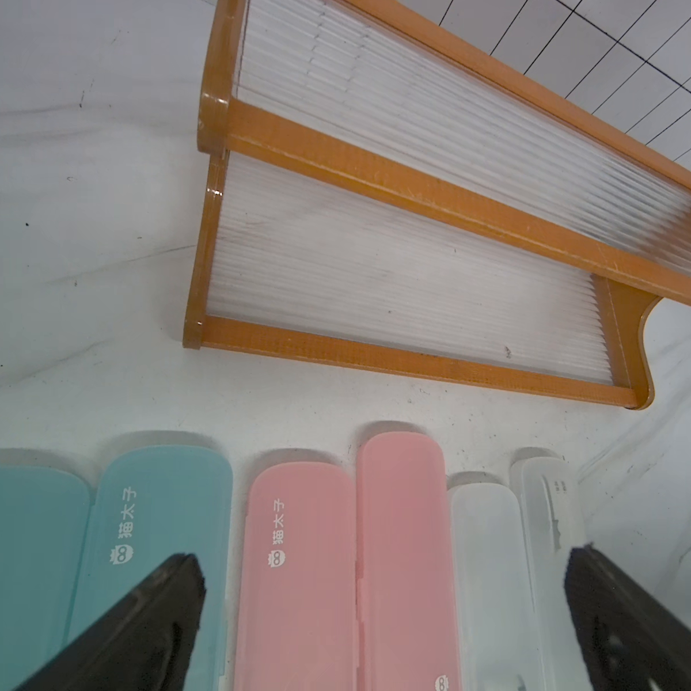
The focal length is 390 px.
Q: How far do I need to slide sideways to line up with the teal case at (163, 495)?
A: left by 12.3 centimeters
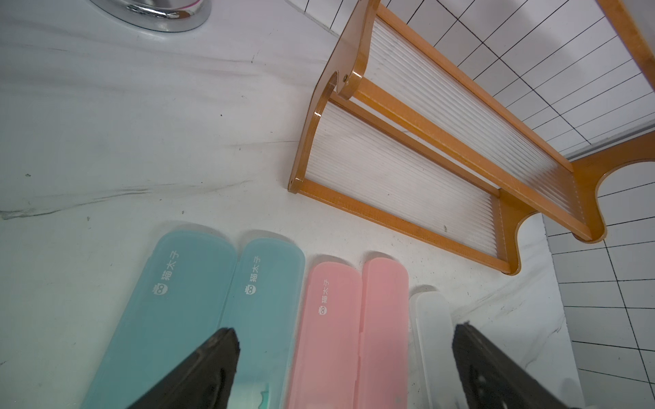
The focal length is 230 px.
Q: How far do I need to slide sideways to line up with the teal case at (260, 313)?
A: left by 8.0 centimeters
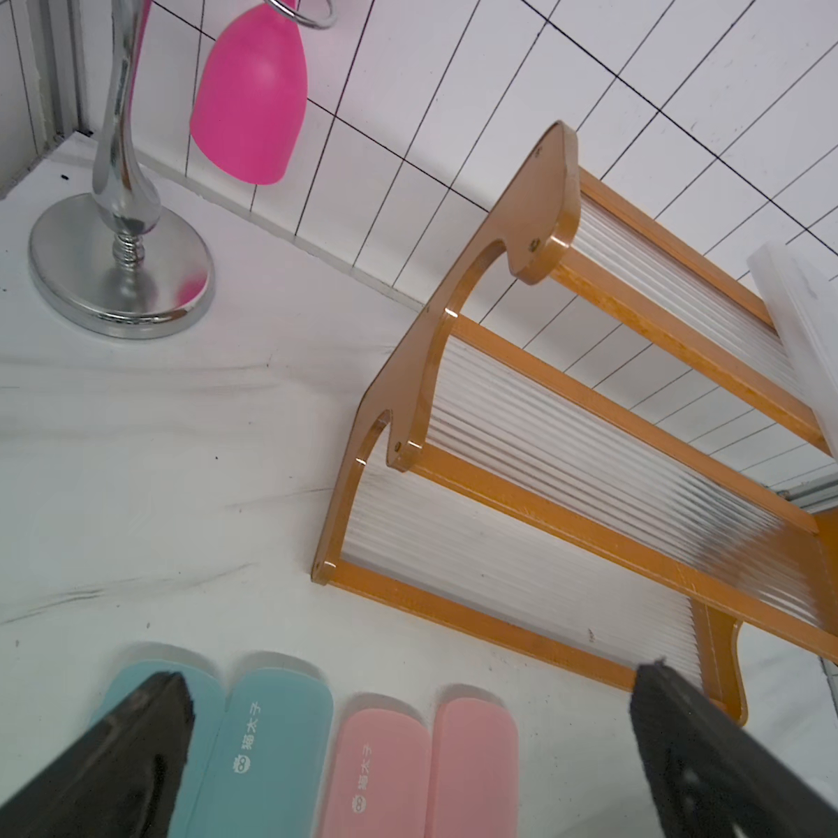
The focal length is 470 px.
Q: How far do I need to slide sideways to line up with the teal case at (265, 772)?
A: left by 8.5 centimeters
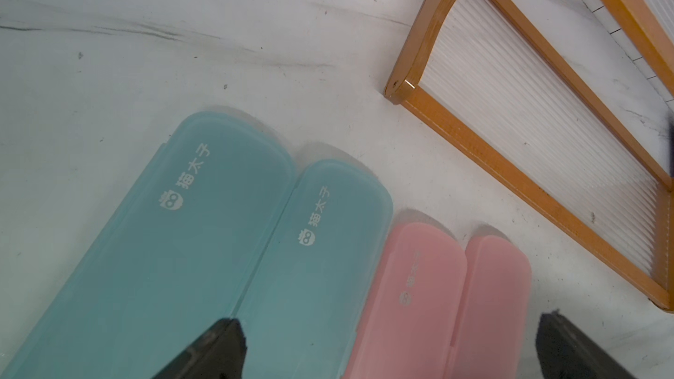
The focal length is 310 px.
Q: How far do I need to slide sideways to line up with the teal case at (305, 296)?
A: left by 4.5 centimeters
